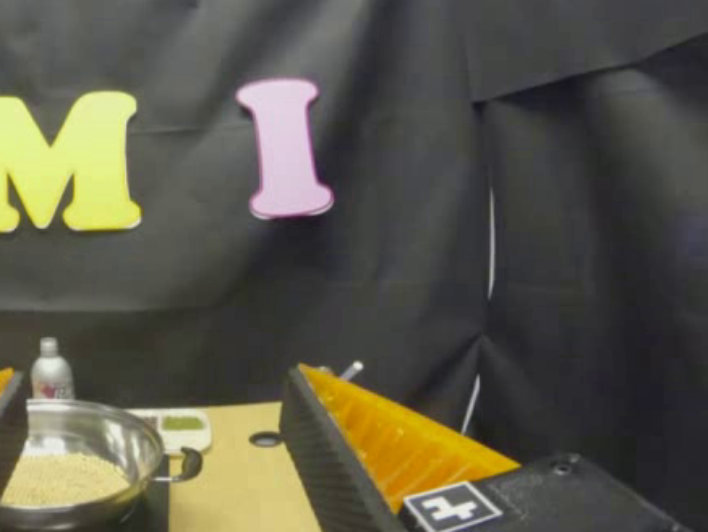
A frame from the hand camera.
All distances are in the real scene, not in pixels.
measured distance the point at (378, 429) to the point at (334, 453) ... 0.6 inches
estimated 3D distance, the point at (525, 67) to the point at (520, 399) ... 28.5 inches
the point at (208, 456) observed depth ... 27.5 inches
nearest to cam (the point at (334, 453)|the point at (438, 145)) ... The point at (334, 453)
estimated depth of the point at (520, 399) ... 40.3 inches
depth excess of the point at (328, 360) over the point at (525, 67) ... 6.1 inches
line length the point at (438, 145) to the point at (208, 456) ... 31.1 inches
